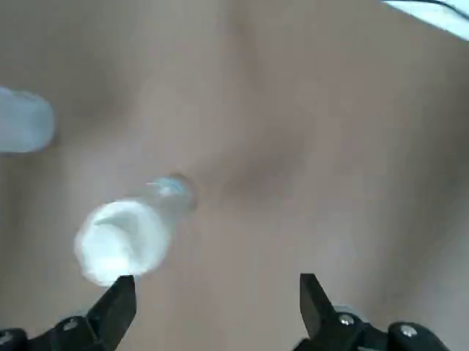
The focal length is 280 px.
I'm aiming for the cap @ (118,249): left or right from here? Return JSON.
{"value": "left"}
